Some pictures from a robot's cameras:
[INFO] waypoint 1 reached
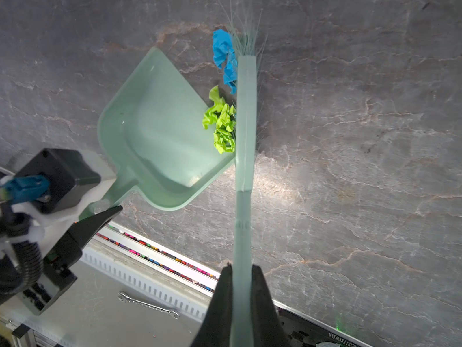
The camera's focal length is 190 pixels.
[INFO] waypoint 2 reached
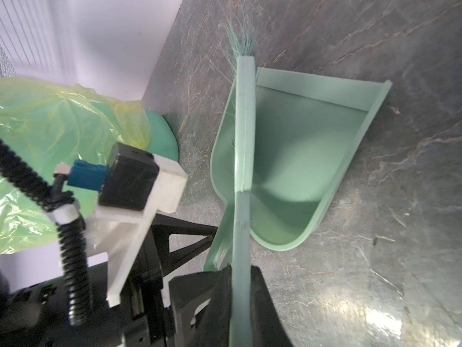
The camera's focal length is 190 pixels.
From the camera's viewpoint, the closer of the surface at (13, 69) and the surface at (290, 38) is the surface at (290, 38).
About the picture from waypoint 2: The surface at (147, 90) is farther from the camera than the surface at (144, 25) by 18 cm.
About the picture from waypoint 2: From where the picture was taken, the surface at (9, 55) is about 45 cm away.
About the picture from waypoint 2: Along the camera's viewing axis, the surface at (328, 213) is 14 cm out.
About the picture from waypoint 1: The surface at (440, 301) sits 23 cm from the camera.
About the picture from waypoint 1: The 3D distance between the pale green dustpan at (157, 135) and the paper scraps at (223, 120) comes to 10 cm.
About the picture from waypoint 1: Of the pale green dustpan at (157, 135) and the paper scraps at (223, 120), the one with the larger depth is the pale green dustpan.
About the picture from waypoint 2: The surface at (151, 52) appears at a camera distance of 45 cm.
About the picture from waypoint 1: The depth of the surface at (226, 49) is 19 cm.
